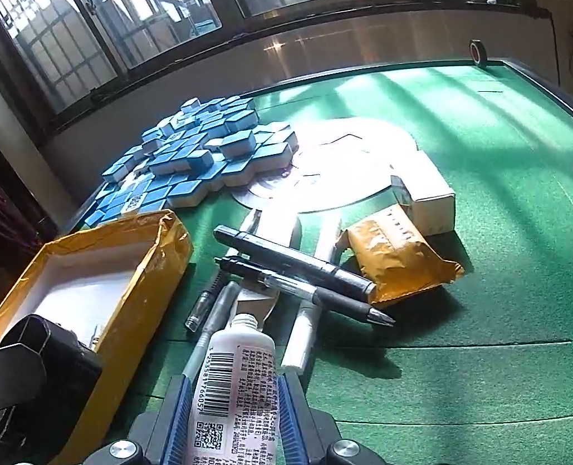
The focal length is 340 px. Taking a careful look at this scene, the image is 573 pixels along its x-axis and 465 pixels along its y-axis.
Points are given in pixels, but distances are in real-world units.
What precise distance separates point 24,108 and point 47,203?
0.63m

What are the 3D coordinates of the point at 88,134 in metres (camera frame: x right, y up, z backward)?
(-1.029, 0.584, -1.584)

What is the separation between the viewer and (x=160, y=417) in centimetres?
8.2

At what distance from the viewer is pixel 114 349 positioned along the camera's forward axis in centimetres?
19.7

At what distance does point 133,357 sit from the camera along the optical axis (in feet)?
0.70

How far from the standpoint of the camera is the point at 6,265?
2.891ft

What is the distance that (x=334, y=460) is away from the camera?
0.228 ft

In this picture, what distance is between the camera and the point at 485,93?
468 mm

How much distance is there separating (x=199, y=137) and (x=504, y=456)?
51.6 centimetres

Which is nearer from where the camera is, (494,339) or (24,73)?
(494,339)

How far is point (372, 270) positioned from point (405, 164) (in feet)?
0.38

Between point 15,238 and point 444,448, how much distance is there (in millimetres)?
1287

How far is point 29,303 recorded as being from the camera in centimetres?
32.6

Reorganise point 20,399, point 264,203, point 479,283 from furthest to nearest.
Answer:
1. point 264,203
2. point 479,283
3. point 20,399

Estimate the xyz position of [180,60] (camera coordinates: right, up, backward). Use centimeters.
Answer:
(-45.7, 84.2, -142.8)

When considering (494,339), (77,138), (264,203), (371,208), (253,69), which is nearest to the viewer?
(494,339)

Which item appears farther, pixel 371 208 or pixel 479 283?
pixel 371 208

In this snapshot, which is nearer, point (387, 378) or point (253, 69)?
point (387, 378)

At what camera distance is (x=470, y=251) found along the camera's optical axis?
0.23 metres

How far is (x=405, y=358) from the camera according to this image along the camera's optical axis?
18.2cm

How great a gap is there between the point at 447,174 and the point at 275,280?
0.21 metres

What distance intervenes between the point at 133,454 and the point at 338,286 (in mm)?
161

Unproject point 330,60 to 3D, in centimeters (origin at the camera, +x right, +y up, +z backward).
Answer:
(20.8, 73.4, -131.4)
